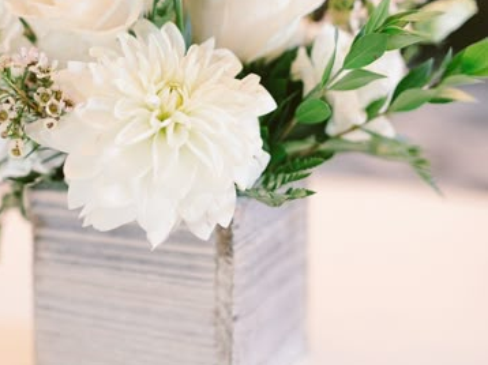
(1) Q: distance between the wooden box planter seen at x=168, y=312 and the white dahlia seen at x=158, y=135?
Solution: 0.153 m
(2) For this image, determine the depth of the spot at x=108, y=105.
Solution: 0.744 m
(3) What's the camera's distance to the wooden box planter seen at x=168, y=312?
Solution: 0.847 m
